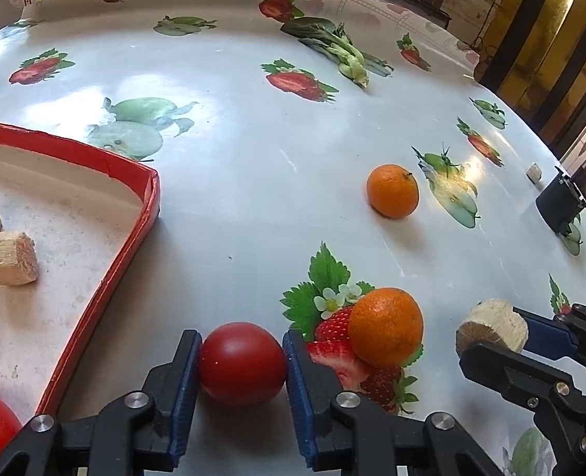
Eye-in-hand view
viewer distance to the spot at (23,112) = 17.4 centimetres
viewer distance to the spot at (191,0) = 37.5 centimetres
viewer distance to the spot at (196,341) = 10.7 centimetres
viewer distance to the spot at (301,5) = 43.2 centimetres
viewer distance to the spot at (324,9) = 44.4 centimetres
